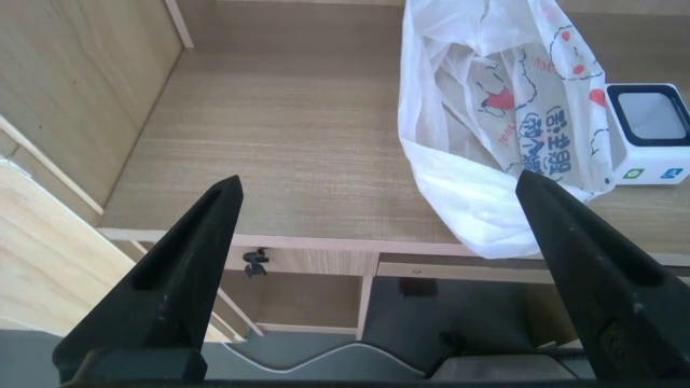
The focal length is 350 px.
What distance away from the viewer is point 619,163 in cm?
40.8

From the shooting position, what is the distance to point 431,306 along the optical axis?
106.9cm

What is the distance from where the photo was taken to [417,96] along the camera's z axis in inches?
15.37

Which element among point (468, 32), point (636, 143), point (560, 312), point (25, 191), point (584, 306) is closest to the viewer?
point (584, 306)

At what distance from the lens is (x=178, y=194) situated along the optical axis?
0.417 metres

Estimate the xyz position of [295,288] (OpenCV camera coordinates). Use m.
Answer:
(-0.128, 0.239, 0.975)

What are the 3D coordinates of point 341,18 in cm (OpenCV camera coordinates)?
(-0.3, -32.6, 63.2)

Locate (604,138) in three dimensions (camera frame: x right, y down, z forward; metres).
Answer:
(0.271, -0.065, 0.364)

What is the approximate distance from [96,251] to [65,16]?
275 mm

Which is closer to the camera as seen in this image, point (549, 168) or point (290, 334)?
point (549, 168)

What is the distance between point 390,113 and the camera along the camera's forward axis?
0.501 metres

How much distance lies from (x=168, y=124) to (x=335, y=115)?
226 millimetres

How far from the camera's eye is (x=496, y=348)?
100.6 cm

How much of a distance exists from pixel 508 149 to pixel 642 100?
0.163 metres

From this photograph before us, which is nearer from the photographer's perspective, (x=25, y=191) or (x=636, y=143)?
(x=25, y=191)

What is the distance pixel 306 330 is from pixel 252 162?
2.157ft

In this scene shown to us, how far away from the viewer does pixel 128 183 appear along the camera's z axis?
424 millimetres

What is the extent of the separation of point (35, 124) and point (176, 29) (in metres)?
0.302

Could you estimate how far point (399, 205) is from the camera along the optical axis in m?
0.416

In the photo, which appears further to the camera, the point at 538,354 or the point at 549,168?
the point at 538,354

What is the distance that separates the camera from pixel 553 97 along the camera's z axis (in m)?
0.445

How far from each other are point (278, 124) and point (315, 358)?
28.83 inches

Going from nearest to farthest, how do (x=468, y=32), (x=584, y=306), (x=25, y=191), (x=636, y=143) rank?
1. (x=584, y=306)
2. (x=25, y=191)
3. (x=636, y=143)
4. (x=468, y=32)
